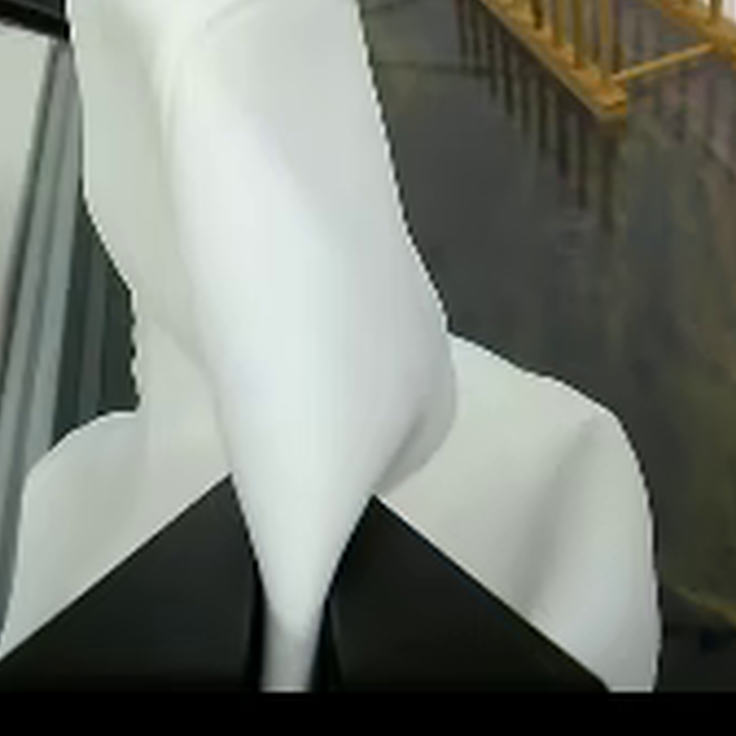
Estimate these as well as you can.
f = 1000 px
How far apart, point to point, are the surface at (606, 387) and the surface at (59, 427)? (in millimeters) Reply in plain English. The direct distance between the surface at (606, 387) and the surface at (59, 427) works out to 320mm.
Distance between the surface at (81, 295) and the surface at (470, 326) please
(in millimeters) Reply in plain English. The distance of the surface at (81, 295) from the surface at (470, 326) is about 279mm.
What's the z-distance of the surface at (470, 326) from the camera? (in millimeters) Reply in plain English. The surface at (470, 326) is at a depth of 610mm.
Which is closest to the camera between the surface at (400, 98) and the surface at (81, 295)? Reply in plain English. Looking at the surface at (400, 98) and the surface at (81, 295), the camera sits closer to the surface at (81, 295).
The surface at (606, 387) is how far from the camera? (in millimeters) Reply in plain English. The surface at (606, 387) lies at roughly 552mm from the camera.
